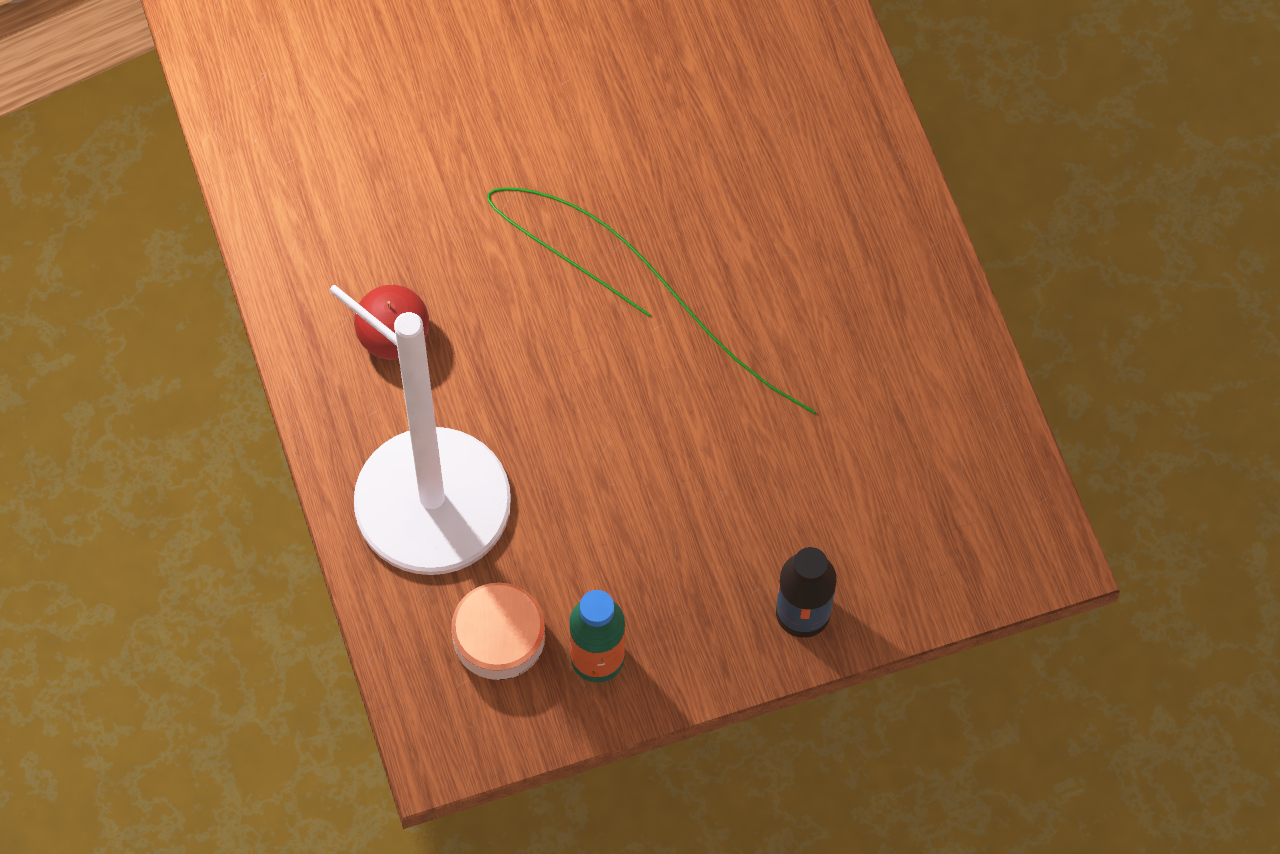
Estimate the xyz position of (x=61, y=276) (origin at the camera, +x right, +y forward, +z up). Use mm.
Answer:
(-694, 3835, 181)

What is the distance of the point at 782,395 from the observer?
9.984 feet

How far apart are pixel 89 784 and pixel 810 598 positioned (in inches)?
42.54

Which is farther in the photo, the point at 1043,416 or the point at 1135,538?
the point at 1135,538

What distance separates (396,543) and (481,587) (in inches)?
3.83

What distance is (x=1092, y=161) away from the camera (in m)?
3.908

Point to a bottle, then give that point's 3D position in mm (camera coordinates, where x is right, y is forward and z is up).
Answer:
[597, 637], at (-38, 2832, -186)

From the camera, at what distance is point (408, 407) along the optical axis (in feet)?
9.108

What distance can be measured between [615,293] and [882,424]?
0.288m

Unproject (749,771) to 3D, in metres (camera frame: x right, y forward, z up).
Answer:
(0.123, 3.591, -0.387)

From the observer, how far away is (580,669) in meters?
2.909

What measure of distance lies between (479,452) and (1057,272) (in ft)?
3.568

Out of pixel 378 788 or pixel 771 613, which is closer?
pixel 771 613

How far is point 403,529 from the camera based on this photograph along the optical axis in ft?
9.747

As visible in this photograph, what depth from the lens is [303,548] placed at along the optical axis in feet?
12.125

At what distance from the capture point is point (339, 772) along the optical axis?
11.769 ft

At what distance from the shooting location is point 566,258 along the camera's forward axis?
3098 millimetres
